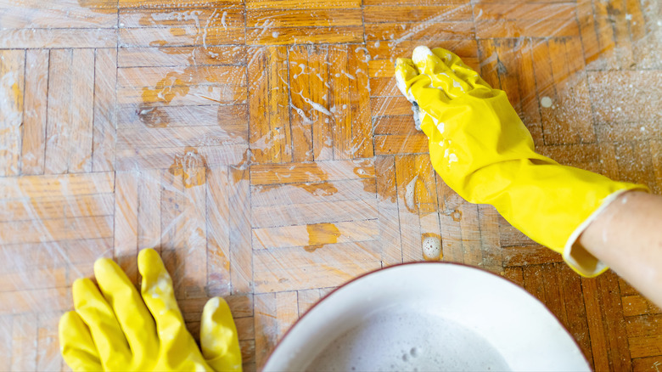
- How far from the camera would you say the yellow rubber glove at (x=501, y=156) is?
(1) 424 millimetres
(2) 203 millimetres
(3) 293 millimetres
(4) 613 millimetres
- 1
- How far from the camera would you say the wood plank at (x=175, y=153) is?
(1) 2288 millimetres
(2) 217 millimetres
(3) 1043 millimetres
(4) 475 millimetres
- 4
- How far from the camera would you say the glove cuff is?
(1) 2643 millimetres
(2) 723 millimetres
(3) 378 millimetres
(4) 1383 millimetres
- 3
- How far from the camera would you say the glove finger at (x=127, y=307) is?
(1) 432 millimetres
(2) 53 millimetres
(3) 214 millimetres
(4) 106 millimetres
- 1
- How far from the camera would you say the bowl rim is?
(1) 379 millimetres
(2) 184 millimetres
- 1
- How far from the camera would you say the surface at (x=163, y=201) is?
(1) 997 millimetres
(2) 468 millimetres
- 2
